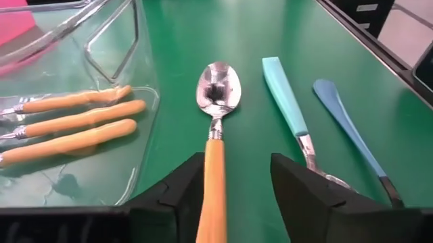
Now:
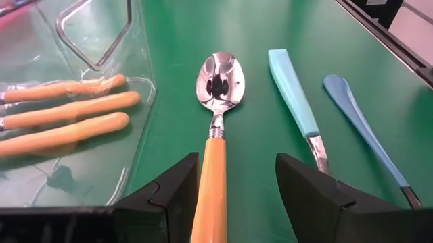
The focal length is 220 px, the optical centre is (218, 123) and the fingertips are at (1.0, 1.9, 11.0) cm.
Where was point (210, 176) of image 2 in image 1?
[211, 176]
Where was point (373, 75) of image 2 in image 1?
[359, 79]
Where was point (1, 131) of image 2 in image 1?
[21, 139]
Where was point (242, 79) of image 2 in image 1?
[238, 85]
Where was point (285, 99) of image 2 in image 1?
[278, 103]
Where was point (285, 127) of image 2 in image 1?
[278, 128]
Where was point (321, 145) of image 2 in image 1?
[310, 143]
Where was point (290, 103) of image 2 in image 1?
[282, 106]
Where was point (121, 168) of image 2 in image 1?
[131, 167]
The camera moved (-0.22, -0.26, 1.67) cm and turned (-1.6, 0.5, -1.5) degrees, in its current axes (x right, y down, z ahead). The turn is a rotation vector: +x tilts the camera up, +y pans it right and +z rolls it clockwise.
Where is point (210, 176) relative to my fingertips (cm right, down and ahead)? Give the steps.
Match in image 1: (211, 176)
Lens distortion: small
Corrected for the turn = (211, 176) rotated by (1.6, -0.5, 1.5) degrees = (208, 169)
Disparity in y = 169 - 176 = -7 px, too small to triangulate
Depth: about 12.0 cm
Right of the camera = (x - centre x) * depth / focal length = (210 - 218) * 12.0 / 220 = -0.4 cm
Down from the camera = (y - centre y) * depth / focal length = (176 - 123) * 12.0 / 220 = 2.9 cm
From the fingertips = (right, down, depth) - fingertips = (-0.4, 2.9, 12.0) - (1.0, 1.9, 11.0) = (-1.4, 1.0, 1.0) cm
Between the fingers? maybe
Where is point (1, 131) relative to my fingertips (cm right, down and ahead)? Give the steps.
Match in image 1: (21, 139)
Lens distortion: small
Corrected for the turn = (21, 139) rotated by (1.6, -0.5, 1.5) degrees = (18, 128)
Disparity in x = 18 - 1 = 17 px
Pixels from centre = 18 - 218 = -200 px
Depth = (focal length * move right - pixels from centre * move ahead) / disparity = (220 * (-0.22) - (-200) * 1.67) / 17 = (-48.4 - (-334)) / 17 = 285.6 / 17 = 16.8 cm
Right of the camera: about -16.8 cm
Down from the camera: about 0.6 cm
From the fingertips = (right, down, depth) - fingertips = (-16.8, 0.6, 16.8) - (1.0, 1.9, 11.0) = (-17.8, -1.3, 5.8) cm
Between the fingers? no
